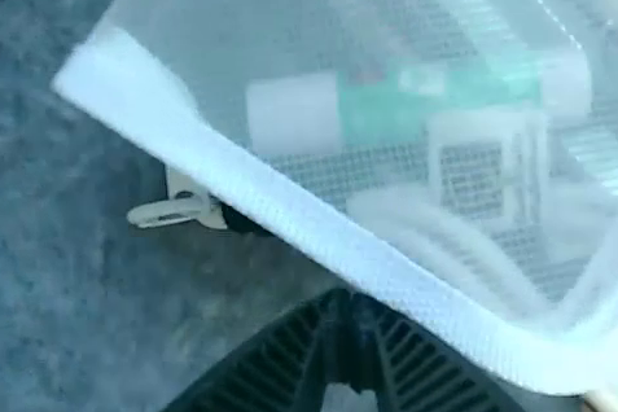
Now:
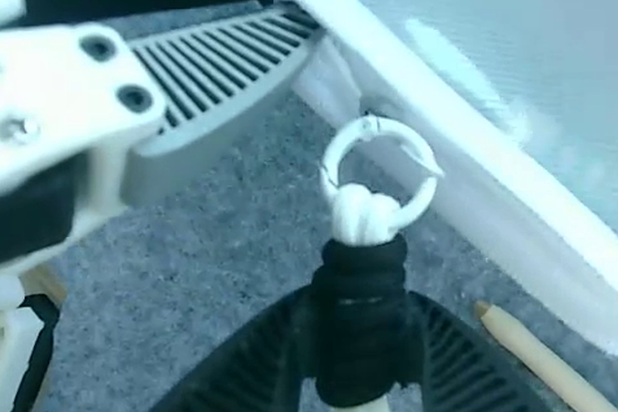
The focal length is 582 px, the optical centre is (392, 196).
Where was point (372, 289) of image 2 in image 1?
moved
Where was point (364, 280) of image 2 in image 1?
moved
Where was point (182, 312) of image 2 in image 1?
out of view
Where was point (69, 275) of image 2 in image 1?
out of view
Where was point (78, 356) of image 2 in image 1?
out of view
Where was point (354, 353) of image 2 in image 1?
moved
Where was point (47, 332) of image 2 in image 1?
out of view
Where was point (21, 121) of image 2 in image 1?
out of view
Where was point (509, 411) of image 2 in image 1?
on the gripper
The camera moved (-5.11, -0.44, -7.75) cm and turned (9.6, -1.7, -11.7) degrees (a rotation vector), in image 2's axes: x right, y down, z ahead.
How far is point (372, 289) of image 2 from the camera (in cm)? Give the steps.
Same point in image 1: it moved, so can't triangulate
Depth: about 11.6 cm
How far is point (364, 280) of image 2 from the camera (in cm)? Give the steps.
Same point in image 1: it moved, so can't triangulate
Depth: about 11.7 cm
